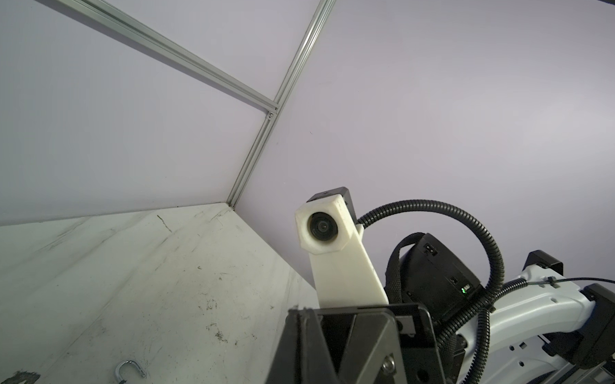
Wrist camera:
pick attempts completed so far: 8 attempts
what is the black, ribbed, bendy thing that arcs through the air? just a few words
a corrugated cable sleeve
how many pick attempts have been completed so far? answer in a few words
8 attempts
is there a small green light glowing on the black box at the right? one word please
yes
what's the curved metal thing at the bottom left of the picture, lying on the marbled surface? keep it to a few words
a silver metal hook
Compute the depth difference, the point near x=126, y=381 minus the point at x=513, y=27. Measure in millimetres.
-260 millimeters, approximately.
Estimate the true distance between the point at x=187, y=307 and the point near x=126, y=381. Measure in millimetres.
Best guess: 144 millimeters.
